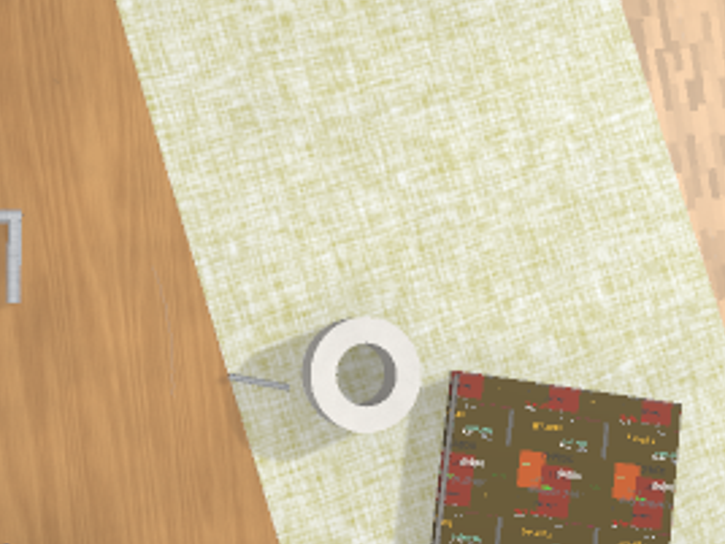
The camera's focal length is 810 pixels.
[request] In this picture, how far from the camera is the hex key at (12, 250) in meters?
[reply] About 0.377 m
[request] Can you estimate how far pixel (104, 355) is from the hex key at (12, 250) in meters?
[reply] About 0.069 m
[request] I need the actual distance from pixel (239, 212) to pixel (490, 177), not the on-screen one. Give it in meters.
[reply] About 0.144 m
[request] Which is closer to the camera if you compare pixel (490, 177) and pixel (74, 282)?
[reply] Pixel (74, 282)
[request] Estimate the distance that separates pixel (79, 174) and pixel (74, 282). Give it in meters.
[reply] About 0.055 m
